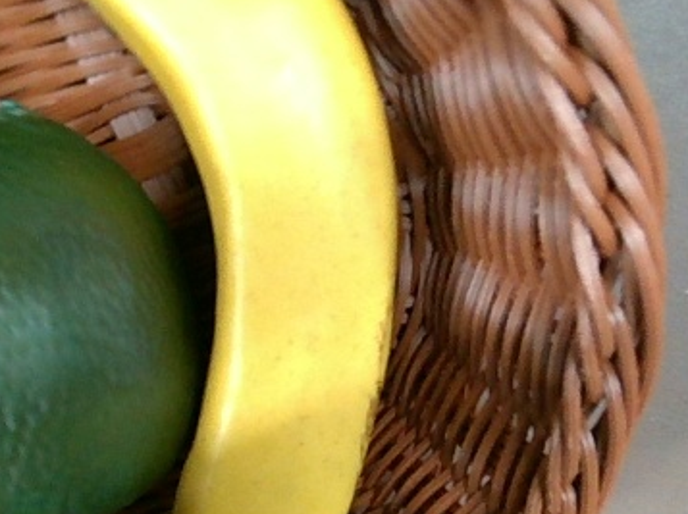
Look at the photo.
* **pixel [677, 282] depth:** 19 centimeters
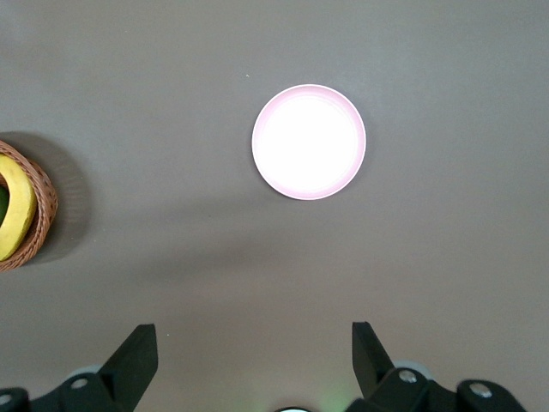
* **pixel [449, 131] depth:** 59 centimeters
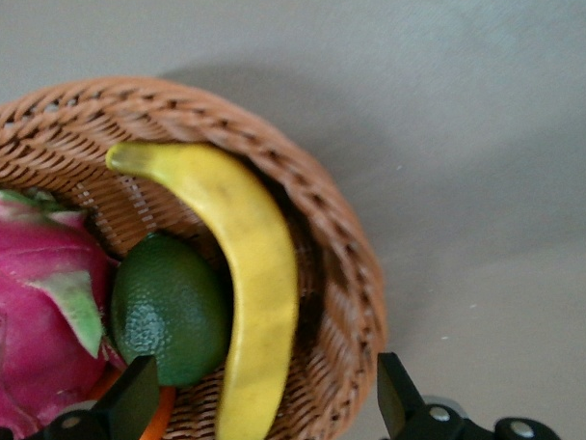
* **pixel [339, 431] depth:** 20 centimeters
